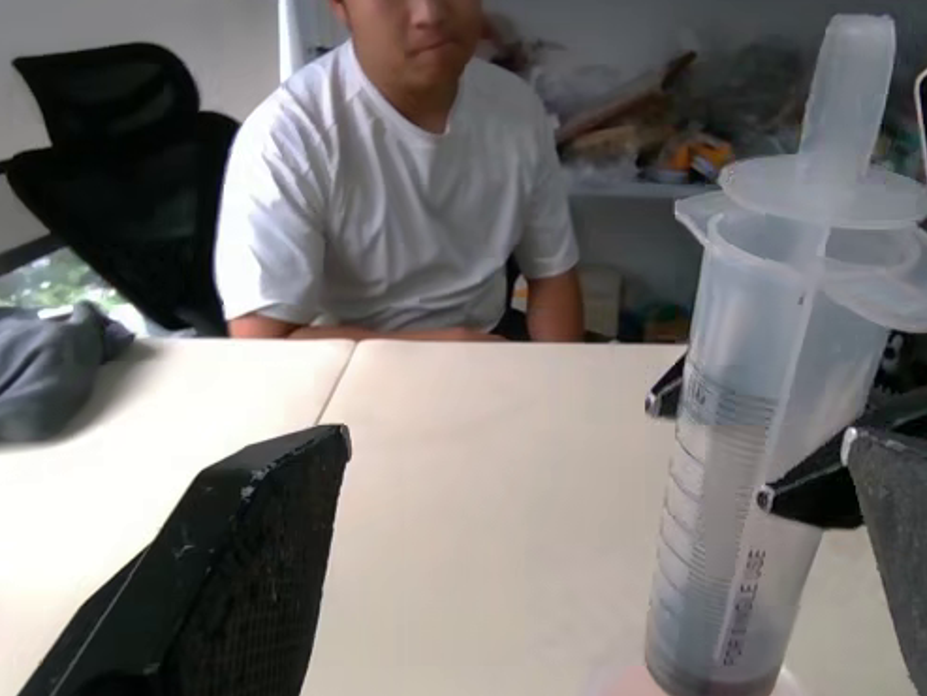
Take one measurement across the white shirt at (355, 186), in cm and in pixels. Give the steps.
Physical size ≈ 48.9 cm
Edge pixels: (226, 177), (566, 202)
Size in pixels = √((566 − 226)² + (202 − 177)²) = 341 px
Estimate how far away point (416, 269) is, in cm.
101.0
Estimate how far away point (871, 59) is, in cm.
13.4
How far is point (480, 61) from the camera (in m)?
1.022
